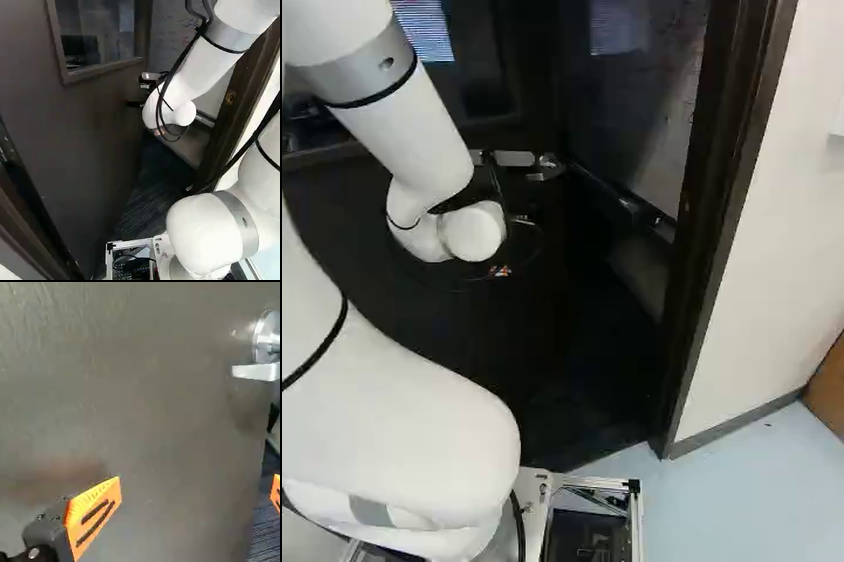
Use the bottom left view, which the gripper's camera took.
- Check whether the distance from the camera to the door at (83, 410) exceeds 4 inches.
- Yes
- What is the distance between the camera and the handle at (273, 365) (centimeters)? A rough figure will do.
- From the lens, the handle at (273, 365) is about 21 centimeters away.
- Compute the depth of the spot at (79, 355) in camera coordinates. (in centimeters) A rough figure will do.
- In camera coordinates, the spot at (79, 355) has a depth of 15 centimeters.
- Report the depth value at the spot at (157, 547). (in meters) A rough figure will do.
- Seen from the camera, the spot at (157, 547) lies at a depth of 0.29 meters.
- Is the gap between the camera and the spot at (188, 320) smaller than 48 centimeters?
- Yes
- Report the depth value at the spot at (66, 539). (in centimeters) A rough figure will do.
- In camera coordinates, the spot at (66, 539) has a depth of 12 centimeters.
